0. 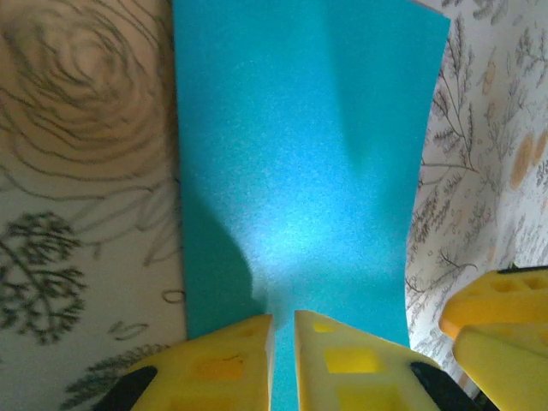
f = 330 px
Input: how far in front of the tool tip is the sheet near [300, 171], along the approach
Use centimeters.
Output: About 1.1cm.
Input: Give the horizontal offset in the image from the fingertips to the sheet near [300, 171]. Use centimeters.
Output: Right: 0.4cm.
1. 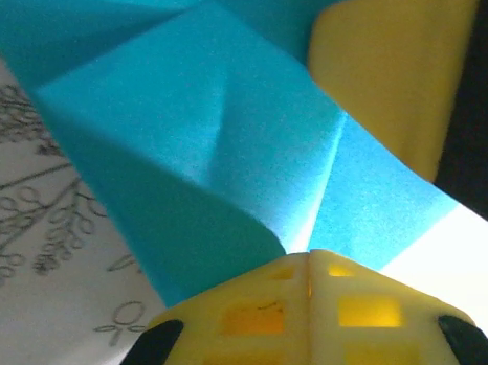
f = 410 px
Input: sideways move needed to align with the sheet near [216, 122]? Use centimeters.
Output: Left: 2.0cm.
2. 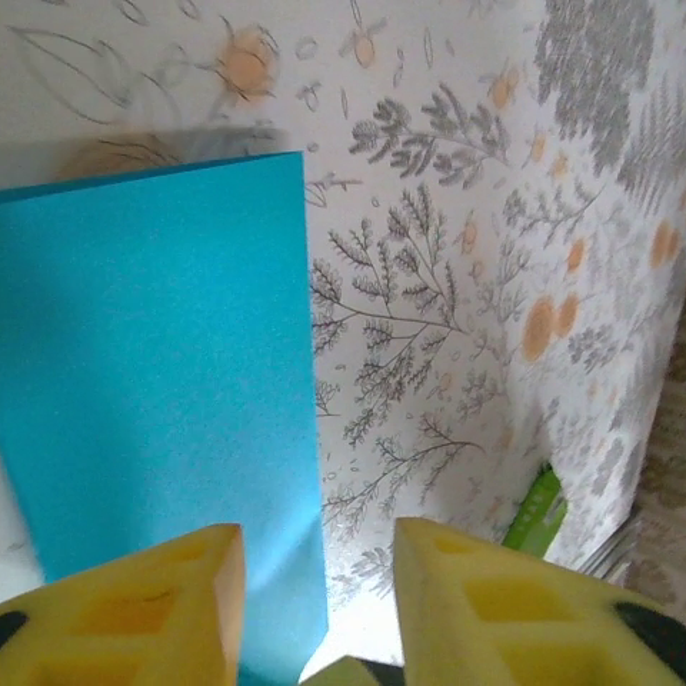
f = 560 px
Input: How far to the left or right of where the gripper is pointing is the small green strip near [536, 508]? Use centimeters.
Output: Right: 15.1cm.
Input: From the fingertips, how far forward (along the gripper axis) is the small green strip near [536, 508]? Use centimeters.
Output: About 21.9cm.
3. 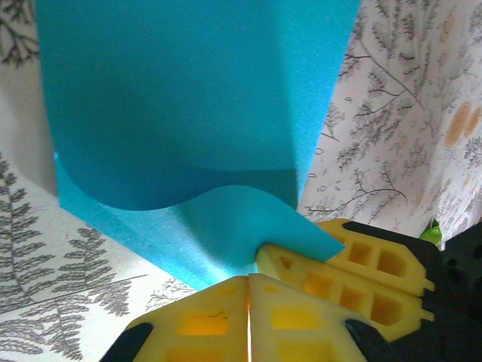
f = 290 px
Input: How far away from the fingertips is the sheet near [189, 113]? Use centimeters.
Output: About 5.8cm.
